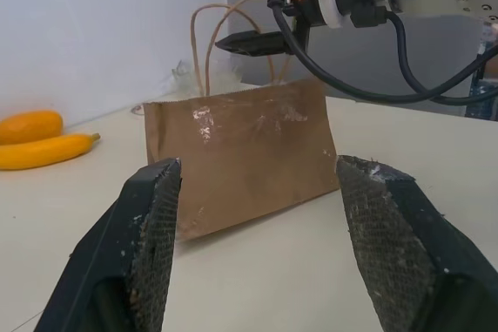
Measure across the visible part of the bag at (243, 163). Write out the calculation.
Real size ≈ 12.1 cm
Endpoints: (229, 93), (254, 218)
Apparent size = √((254 - 229)² + (218 - 93)²) = 127 px
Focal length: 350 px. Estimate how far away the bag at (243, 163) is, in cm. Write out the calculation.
Distance from the camera = focal length × real size / apparent size = 350 × 12.1 / 127 = 33.3 cm
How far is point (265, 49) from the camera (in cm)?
30.9
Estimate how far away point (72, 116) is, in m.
0.667
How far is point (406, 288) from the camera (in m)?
0.065
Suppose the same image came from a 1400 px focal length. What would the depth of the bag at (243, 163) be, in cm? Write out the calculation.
Distance from the camera = focal length × real size / apparent size = 1400 × 12.1 / 127 = 133.4 cm
